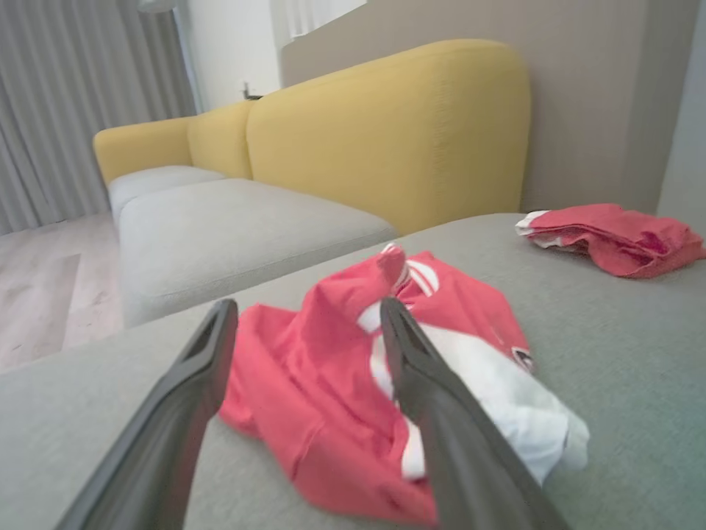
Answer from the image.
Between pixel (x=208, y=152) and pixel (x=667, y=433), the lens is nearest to pixel (x=667, y=433).
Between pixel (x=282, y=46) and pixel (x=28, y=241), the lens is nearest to pixel (x=282, y=46).
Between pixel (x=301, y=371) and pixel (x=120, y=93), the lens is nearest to pixel (x=301, y=371).
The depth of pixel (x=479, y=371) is 0.18 m.
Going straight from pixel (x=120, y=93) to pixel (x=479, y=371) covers 3.79 m.
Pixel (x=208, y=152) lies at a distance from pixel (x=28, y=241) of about 1.59 m.
